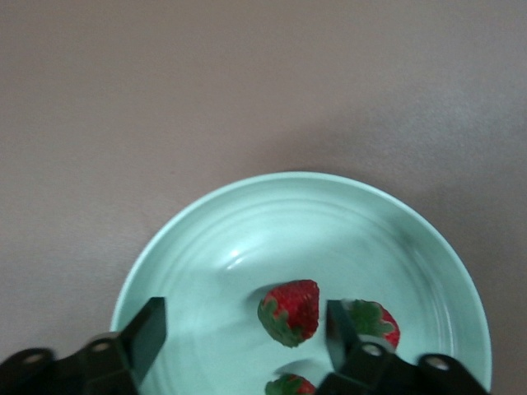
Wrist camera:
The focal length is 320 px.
### If the end effector should aim straight at the small red strawberry @ <288, 310>, what in-plane move is needed, in cm? Digits only. Count left and up as positive.
[-2.2, 0.7]

### The plate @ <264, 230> is the target. How far do I shift sideways and vertically to align, in cm? Digits only. Count left and up as positive.
[-0.9, 4.3]

### how far ahead along the gripper direction is the plate
Use cm. Digits only.
2.3

